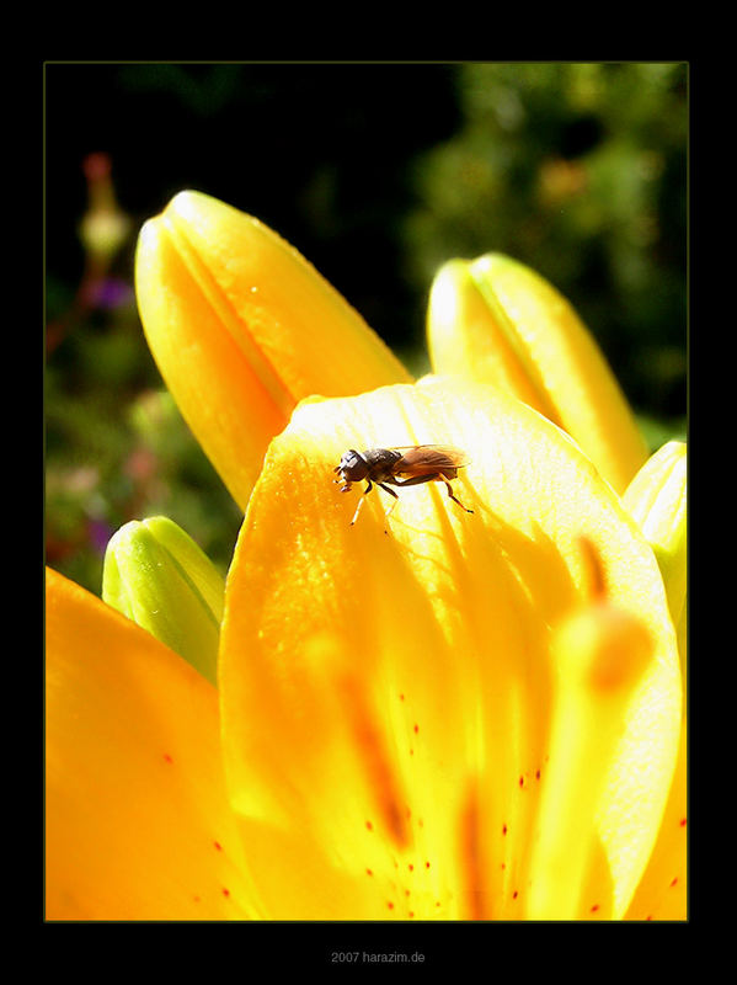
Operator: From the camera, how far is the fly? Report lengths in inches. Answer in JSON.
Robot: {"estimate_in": 5.6}
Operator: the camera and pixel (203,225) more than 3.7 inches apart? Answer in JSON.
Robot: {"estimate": true}
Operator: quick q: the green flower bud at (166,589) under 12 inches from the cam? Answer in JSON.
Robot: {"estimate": true}
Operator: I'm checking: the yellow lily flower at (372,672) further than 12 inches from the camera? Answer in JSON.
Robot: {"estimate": false}
